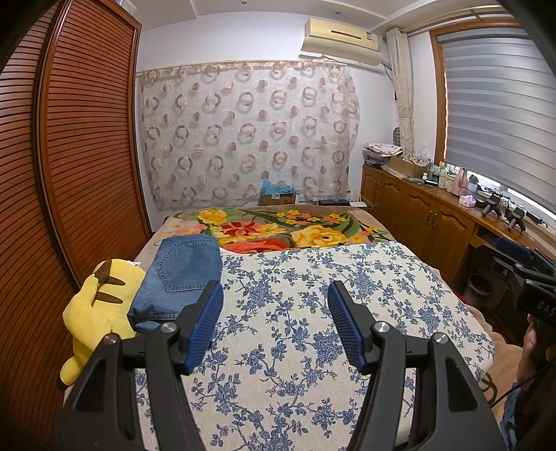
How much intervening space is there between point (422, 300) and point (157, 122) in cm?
232.4

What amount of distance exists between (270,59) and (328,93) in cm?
68.6

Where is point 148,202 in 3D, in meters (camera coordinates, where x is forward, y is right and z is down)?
(2.015, -1.382, -0.309)

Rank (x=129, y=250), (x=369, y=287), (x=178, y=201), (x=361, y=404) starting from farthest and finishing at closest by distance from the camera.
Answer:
(x=178, y=201)
(x=129, y=250)
(x=369, y=287)
(x=361, y=404)

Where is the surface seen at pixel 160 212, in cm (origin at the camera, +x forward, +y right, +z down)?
(209.4, -127.2, -20.1)

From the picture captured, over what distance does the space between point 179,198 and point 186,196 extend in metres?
0.08

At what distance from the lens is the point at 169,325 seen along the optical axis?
0.240ft

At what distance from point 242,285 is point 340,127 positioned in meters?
2.04

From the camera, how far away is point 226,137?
6.199 feet

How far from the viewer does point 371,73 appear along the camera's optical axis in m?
1.73

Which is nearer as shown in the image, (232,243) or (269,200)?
(232,243)

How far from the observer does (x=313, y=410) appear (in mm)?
201

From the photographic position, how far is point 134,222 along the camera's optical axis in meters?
1.03

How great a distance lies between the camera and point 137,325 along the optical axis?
26.3 centimetres

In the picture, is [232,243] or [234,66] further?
[234,66]

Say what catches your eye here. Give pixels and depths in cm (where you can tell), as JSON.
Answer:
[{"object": "blind-covered window", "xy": [496, 118]}, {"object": "ring-patterned curtain", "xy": [247, 135]}, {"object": "louvred wooden wardrobe", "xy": [87, 139]}, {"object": "folded jeans", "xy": [181, 274], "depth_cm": 38.6}, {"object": "bright floral blanket", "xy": [278, 231], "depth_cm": 125.8}, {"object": "air conditioner", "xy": [340, 40]}]

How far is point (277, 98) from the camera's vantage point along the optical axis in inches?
70.44

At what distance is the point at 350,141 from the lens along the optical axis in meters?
2.03
